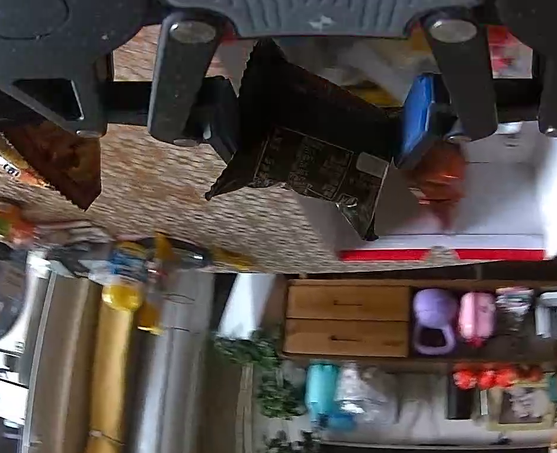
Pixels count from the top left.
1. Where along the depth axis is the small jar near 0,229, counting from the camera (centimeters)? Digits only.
59.3
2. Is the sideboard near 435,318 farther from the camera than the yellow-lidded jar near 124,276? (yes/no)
Yes.
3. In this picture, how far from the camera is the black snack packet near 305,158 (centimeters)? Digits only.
13.7
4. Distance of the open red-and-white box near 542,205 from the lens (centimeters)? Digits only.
36.8
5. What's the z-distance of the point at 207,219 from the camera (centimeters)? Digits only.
61.5
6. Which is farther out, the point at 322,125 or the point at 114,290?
point at 114,290
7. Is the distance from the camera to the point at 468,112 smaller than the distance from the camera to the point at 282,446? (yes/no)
Yes.
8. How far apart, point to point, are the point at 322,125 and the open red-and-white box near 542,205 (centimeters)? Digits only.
33.0
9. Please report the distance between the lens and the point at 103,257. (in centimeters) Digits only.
71.5
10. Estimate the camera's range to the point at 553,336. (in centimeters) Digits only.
157.4
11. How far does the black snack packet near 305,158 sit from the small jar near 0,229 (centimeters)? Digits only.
63.4
